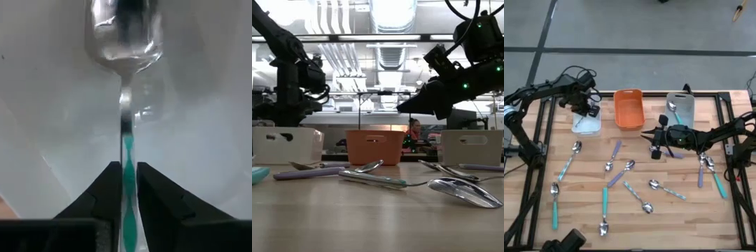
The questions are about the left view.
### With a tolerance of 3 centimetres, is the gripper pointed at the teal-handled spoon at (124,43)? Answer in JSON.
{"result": false}

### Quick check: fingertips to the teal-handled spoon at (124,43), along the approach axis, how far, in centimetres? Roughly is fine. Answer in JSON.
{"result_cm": 4}

